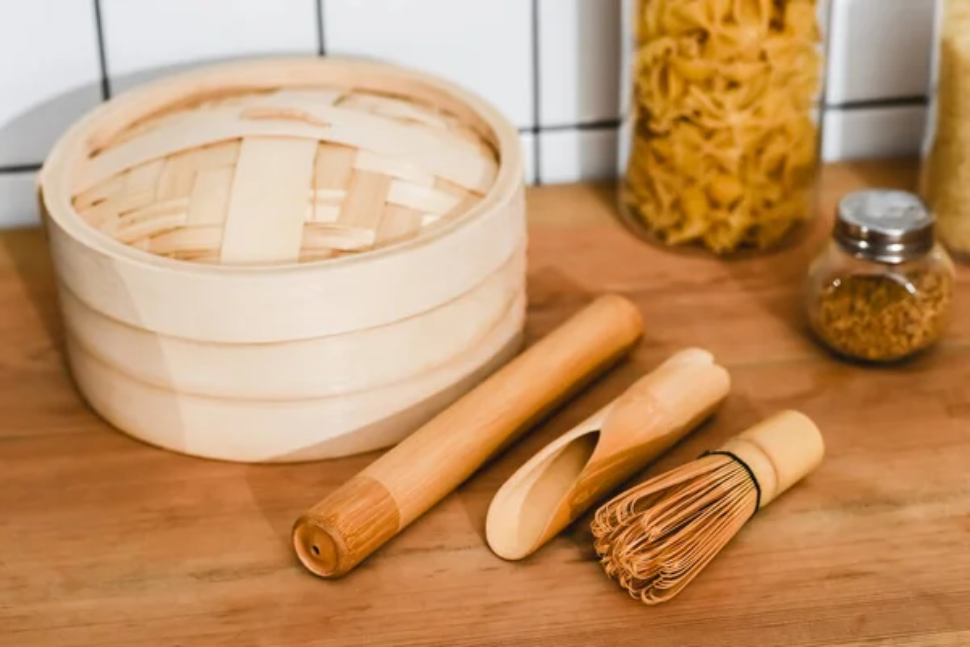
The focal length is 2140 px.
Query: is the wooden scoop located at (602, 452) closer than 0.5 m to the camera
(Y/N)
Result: N.
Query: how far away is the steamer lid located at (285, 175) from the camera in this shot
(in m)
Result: 0.912 m.
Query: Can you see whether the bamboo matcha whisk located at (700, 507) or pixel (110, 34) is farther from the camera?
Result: Pixel (110, 34).
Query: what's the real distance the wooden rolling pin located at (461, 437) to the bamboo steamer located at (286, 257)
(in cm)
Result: 10.5 cm.
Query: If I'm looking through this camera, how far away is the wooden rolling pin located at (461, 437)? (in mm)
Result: 897 mm.
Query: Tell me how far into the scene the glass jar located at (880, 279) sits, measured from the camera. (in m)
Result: 0.965 m.
